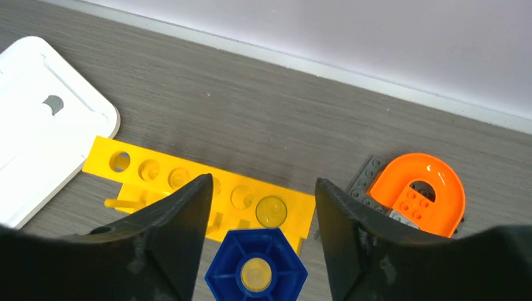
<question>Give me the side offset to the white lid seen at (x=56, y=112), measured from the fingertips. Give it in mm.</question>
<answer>left 294</answer>
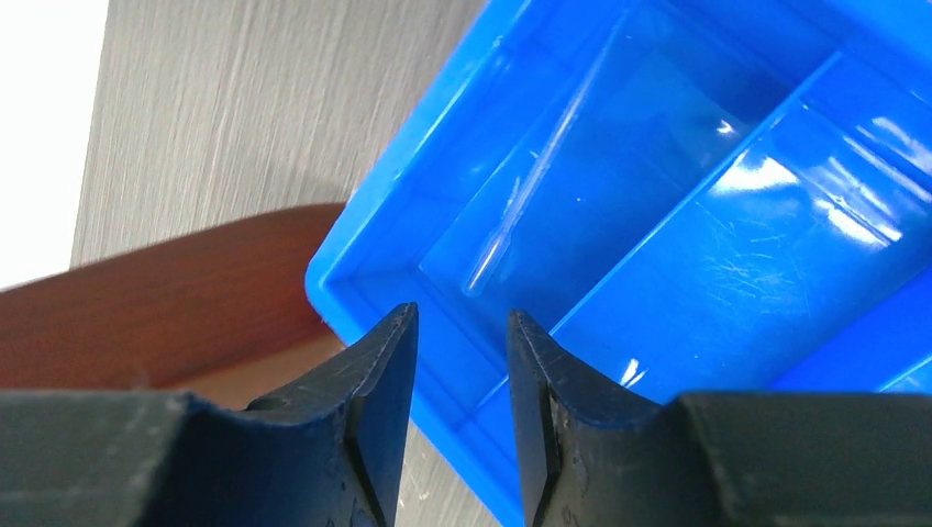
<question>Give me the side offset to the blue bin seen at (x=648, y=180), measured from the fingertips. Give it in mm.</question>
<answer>right 86</answer>
